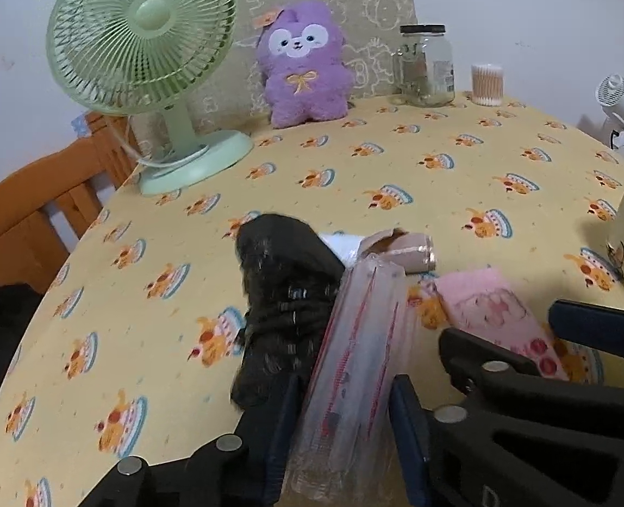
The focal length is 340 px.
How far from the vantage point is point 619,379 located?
0.326 feet

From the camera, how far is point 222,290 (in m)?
0.211

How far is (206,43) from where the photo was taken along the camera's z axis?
12.18 inches

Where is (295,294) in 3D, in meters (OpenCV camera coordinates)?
(-0.007, 0.018, 0.146)

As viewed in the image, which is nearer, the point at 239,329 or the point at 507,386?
the point at 507,386

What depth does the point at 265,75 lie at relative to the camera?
49.8cm

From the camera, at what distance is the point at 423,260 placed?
7.00 inches

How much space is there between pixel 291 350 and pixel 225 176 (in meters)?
0.296

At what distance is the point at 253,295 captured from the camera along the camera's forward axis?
5.89 inches

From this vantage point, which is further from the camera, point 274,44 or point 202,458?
point 274,44

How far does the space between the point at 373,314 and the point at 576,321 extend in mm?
94

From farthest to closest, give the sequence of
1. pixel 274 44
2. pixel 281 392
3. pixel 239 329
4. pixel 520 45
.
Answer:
pixel 520 45 → pixel 274 44 → pixel 239 329 → pixel 281 392

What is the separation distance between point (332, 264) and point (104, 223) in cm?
35.3

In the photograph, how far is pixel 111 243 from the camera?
1.033 ft

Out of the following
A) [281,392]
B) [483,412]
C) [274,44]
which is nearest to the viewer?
[483,412]

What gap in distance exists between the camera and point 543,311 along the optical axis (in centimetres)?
14.3

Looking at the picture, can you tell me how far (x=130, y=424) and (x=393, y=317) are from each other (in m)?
0.145

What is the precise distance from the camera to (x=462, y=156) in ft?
1.003

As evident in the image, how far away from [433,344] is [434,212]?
11.9cm

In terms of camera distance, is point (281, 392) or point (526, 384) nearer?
point (526, 384)

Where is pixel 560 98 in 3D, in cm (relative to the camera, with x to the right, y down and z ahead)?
(56.1, -39.0, 56.3)

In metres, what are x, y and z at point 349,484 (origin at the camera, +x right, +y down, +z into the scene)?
(0.010, 0.067, 0.080)

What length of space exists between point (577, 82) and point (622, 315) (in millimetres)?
805
